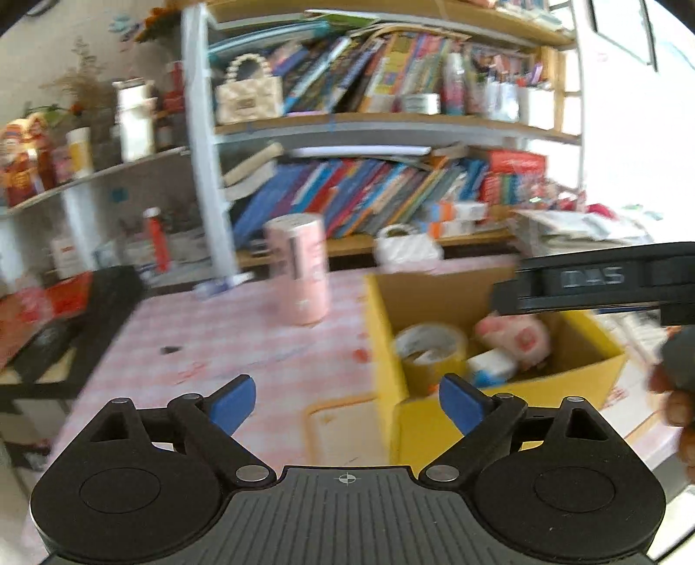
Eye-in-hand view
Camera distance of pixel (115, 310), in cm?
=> 53.7
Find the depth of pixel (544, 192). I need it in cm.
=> 74.6
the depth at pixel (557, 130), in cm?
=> 68.0
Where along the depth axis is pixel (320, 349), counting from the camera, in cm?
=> 47.0
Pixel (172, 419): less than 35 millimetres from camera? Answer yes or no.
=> no
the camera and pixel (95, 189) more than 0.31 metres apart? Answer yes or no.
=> yes
